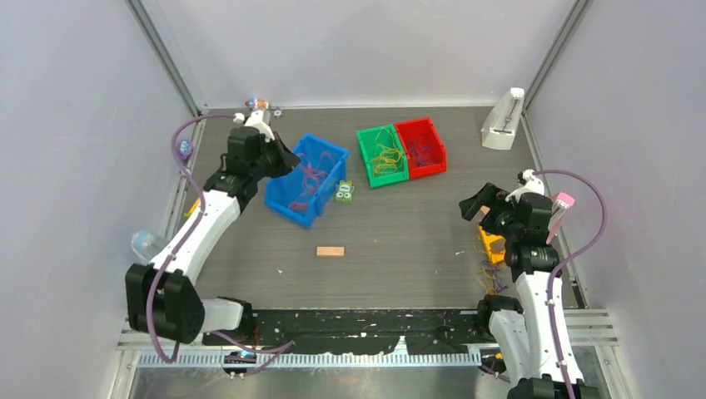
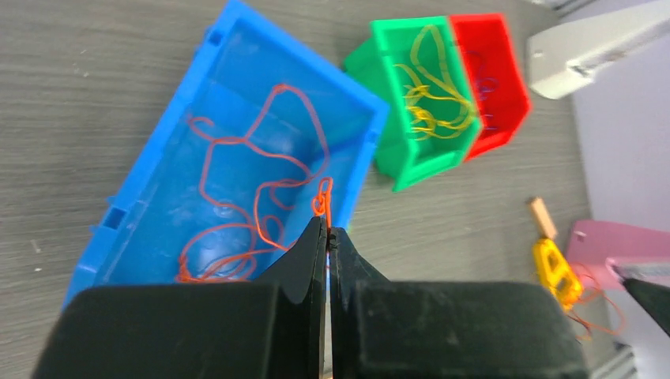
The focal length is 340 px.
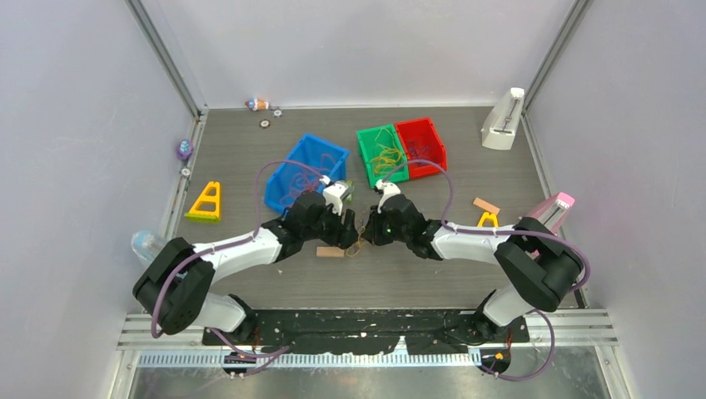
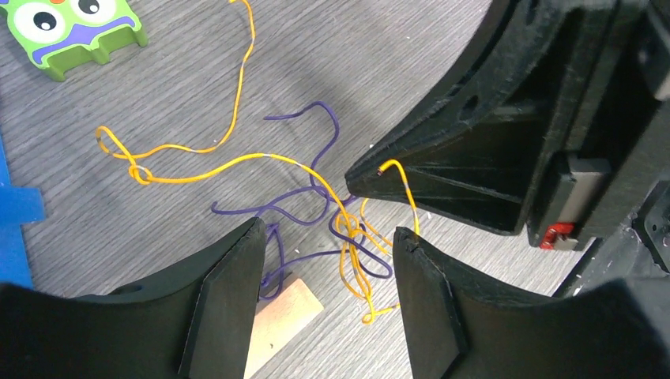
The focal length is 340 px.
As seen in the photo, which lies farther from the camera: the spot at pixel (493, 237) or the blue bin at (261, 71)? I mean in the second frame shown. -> The spot at pixel (493, 237).
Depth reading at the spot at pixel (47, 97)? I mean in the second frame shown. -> Roughly 27.1 cm.
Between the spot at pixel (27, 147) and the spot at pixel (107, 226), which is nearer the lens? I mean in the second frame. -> The spot at pixel (107, 226).
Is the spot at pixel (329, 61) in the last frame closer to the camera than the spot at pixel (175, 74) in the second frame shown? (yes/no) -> Yes.
